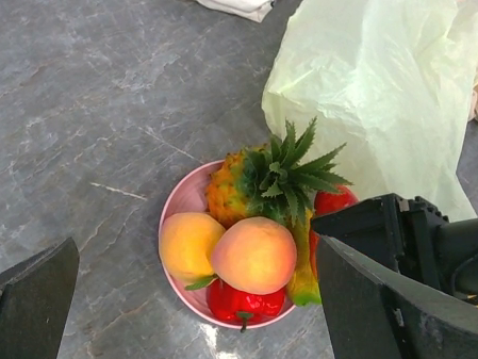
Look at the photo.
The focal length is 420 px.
### Guess how far the plastic bag near (383, 58) is from the lens.
a: 793 mm
b: 1415 mm
c: 445 mm
d: 2522 mm
c

### I'm aiming for the plastic bag near (383, 58): left or right from here?
a: left
b: right
b

### Distance from the end of the fingers to the pink plate near (187, 198), please.
a: 356 mm
b: 235 mm
a

### Sideways, where's the yellow fruit near (190, 235) compared to the fingertips? A rough figure will do.
8 mm left.

### Straight-line distance, gripper fingertips to the pineapple near (249, 193)?
a: 564 mm
b: 189 mm
c: 392 mm
d: 272 mm
d

